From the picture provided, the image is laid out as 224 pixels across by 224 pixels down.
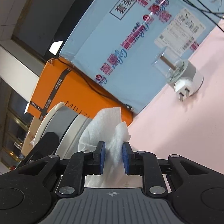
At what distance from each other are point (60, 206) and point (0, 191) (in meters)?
0.028

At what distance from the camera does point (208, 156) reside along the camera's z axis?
135mm

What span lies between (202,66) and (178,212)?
0.296 m

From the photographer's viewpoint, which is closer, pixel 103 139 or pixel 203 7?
pixel 103 139

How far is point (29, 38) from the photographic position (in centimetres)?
252.2

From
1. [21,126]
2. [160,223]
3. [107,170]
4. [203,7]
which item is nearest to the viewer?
[160,223]

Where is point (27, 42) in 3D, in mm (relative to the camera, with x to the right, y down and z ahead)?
(-1661, -1355, 2458)

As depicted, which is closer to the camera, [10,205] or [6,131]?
[10,205]

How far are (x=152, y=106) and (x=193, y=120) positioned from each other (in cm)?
18.3

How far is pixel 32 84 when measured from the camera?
6.738 feet

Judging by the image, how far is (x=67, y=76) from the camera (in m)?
0.408

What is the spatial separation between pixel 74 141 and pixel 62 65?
32.7cm

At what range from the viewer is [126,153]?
105 millimetres

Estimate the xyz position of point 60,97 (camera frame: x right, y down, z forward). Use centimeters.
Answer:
(-15.5, -4.3, 44.3)

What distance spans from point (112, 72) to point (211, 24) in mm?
309

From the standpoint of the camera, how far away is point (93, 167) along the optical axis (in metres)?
0.091

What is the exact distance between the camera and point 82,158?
0.288 ft

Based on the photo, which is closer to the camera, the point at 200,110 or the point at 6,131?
the point at 200,110

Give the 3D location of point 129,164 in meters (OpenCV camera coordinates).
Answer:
(0.011, 0.033, 0.092)

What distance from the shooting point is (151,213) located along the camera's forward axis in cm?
4.4

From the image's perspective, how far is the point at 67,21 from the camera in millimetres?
3100

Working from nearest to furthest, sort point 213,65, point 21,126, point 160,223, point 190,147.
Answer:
point 160,223 → point 190,147 → point 213,65 → point 21,126

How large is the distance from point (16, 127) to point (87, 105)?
3.736 metres
